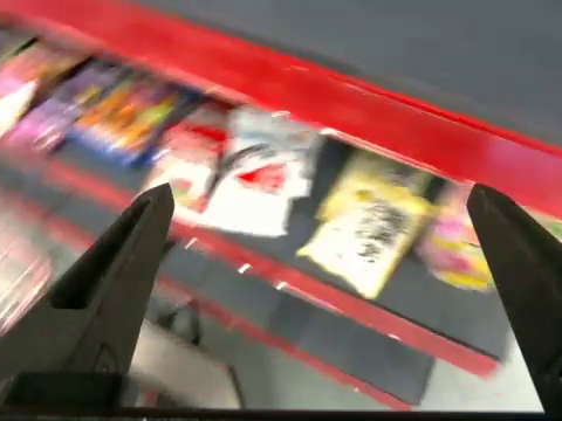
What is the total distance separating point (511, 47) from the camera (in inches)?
9.91

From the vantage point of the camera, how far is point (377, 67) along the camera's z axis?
0.242 m

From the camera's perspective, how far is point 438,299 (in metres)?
0.597

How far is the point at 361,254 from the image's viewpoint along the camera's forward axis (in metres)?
0.611

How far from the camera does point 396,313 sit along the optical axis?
585 mm

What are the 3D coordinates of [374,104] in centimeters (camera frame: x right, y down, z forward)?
(5.7, -6.4, 23.4)

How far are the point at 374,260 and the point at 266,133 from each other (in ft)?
0.948

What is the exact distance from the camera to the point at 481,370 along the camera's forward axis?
0.567m

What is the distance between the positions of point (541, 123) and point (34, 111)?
890 mm

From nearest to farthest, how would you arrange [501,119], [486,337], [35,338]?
[35,338] < [501,119] < [486,337]

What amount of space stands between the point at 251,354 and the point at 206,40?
944 mm

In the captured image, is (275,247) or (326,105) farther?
(275,247)

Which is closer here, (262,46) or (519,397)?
(262,46)

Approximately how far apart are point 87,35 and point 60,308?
279 mm

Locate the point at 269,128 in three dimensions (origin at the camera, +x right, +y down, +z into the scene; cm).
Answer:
(-1.8, -14.7, 69.6)

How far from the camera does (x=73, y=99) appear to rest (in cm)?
81.1

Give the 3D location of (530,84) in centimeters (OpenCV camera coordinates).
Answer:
(15.3, -7.7, 23.2)

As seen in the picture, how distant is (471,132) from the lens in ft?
0.719

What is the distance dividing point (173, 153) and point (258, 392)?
26.31 inches

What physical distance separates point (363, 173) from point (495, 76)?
0.445 metres

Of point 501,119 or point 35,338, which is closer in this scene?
point 35,338

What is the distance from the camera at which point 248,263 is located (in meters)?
0.637

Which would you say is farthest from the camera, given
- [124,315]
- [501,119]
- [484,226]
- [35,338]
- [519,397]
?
[519,397]
